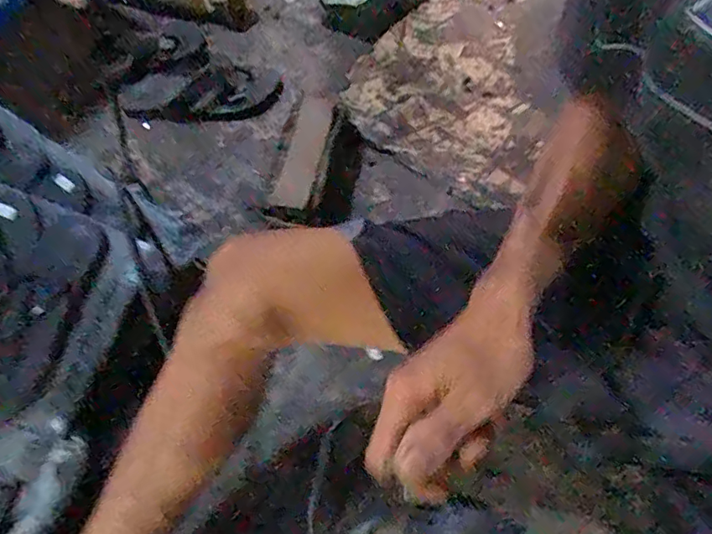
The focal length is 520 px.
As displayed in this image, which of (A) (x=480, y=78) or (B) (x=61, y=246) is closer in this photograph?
(B) (x=61, y=246)

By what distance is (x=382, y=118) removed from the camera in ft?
2.616

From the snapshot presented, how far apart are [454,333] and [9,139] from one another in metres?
0.619

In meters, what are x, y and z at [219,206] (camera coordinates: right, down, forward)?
(-0.198, -0.087, 0.748)

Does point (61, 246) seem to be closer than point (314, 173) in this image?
Yes

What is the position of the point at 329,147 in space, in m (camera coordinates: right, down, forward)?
(-0.040, -0.177, 0.762)

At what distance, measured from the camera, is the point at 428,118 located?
31.65 inches

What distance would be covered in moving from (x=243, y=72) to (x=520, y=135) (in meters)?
0.466

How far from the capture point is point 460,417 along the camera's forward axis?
293mm

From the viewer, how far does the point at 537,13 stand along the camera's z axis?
0.880 meters

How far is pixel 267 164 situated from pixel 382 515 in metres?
0.490

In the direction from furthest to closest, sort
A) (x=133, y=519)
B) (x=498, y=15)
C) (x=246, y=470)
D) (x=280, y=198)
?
(x=498, y=15) → (x=280, y=198) → (x=246, y=470) → (x=133, y=519)

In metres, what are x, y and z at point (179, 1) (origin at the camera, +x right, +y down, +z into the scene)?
(-0.307, -0.463, 0.904)

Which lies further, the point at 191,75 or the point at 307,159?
the point at 191,75

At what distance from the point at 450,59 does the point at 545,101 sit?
6.69 inches

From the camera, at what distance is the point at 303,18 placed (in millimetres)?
941

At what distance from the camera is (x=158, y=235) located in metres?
0.634

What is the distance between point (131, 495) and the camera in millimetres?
496

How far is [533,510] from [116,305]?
499 mm

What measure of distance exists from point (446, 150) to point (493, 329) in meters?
0.514

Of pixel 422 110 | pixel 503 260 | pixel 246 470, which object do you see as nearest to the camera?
pixel 503 260

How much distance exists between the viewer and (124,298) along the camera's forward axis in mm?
555

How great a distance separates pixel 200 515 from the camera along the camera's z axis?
0.524 m
